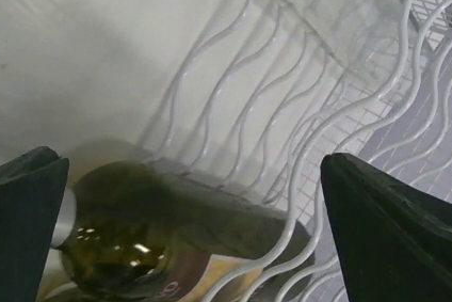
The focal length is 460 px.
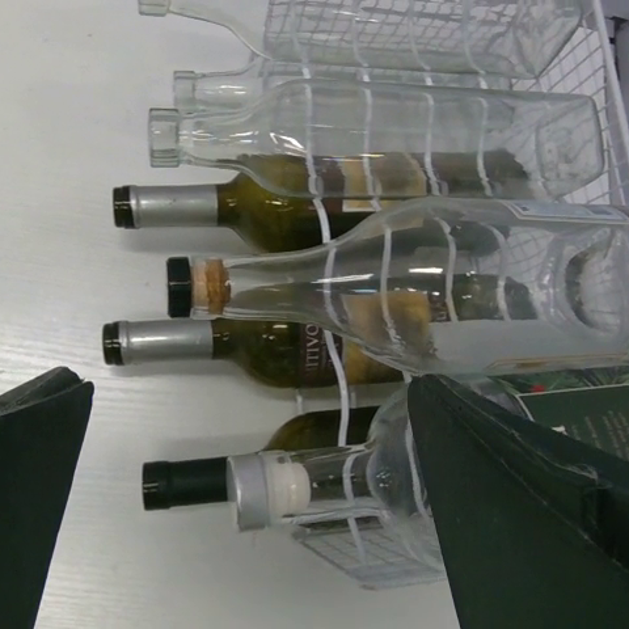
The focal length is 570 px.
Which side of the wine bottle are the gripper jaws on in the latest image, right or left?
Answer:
left
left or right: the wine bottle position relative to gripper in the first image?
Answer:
left
